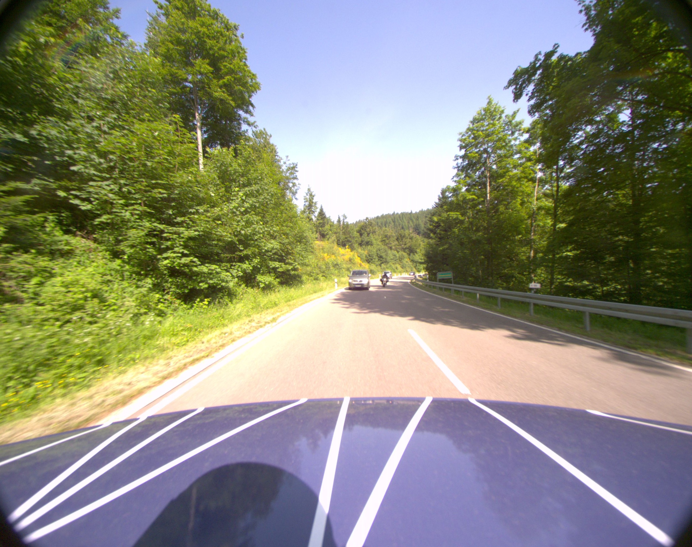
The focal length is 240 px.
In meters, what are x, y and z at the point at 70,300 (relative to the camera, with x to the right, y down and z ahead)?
(-7.14, 0.63, 6.26)

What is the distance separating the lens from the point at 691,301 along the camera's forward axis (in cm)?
793

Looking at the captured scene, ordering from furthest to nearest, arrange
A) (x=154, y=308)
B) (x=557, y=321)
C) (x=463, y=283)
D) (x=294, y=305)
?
(x=463, y=283), (x=294, y=305), (x=557, y=321), (x=154, y=308)

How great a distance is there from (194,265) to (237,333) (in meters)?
2.96

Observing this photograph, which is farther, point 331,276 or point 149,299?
point 331,276

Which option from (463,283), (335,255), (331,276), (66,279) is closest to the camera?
(66,279)

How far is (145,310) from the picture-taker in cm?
694

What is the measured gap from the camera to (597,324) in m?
8.04

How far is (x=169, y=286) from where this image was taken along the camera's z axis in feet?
28.2

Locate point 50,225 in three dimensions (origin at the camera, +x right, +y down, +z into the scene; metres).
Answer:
(-8.74, -1.50, 7.16)

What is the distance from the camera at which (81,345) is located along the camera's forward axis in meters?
4.93

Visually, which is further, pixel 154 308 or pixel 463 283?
pixel 463 283

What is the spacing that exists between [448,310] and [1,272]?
12857 millimetres

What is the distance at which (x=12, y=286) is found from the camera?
5.20 meters

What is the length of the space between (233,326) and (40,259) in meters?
5.19

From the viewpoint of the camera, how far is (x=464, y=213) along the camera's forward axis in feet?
87.4

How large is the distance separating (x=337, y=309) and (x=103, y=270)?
825 cm

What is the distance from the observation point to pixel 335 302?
1397 centimetres

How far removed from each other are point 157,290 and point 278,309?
16.0 ft

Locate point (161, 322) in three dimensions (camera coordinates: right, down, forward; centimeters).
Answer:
(-601, 150, 786)

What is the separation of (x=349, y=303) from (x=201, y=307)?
23.0 feet

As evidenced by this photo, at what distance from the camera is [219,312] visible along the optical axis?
9.81 m
